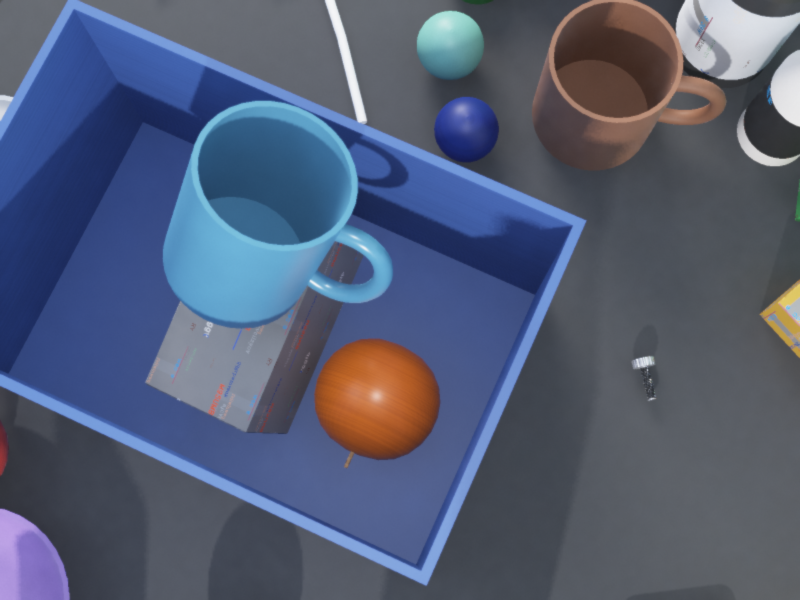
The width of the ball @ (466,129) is 42 millimeters.
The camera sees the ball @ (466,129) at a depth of 727 millimeters.
